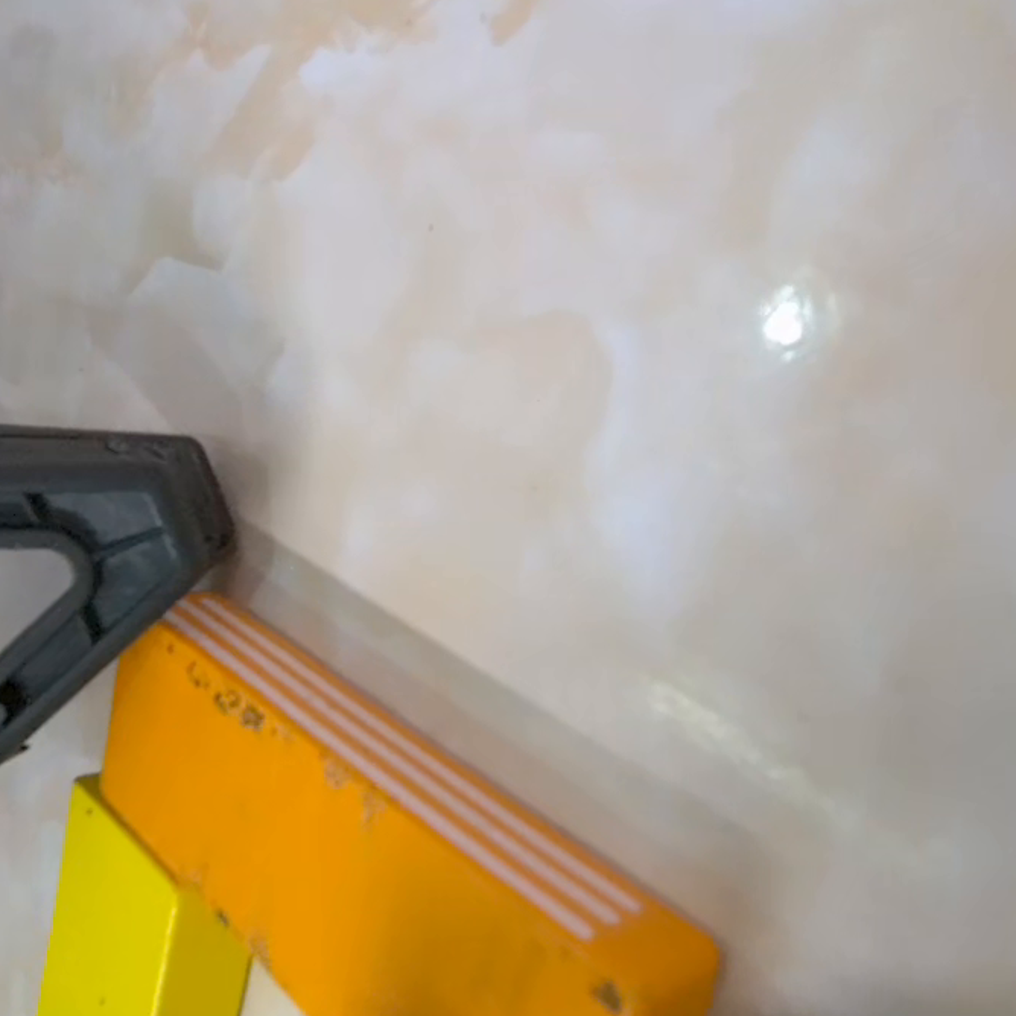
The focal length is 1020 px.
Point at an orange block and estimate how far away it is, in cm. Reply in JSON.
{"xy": [473, 952], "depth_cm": 9.5}
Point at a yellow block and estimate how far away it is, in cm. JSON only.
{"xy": [148, 958], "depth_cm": 13.3}
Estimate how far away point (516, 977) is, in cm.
9.2
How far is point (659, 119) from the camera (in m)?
0.10
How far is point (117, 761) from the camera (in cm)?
13.9
